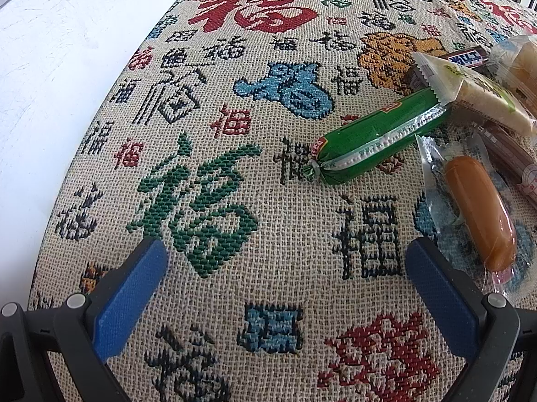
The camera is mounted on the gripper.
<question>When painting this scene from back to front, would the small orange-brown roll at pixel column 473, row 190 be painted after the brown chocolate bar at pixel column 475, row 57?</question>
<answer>Yes.</answer>
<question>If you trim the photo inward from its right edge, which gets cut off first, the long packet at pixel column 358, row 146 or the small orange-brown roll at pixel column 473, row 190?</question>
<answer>The small orange-brown roll.</answer>
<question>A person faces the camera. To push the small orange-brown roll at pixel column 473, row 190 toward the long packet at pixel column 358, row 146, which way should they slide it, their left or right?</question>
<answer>Right.</answer>
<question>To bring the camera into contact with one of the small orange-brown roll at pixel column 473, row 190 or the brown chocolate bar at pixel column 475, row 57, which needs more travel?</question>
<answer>The brown chocolate bar.</answer>
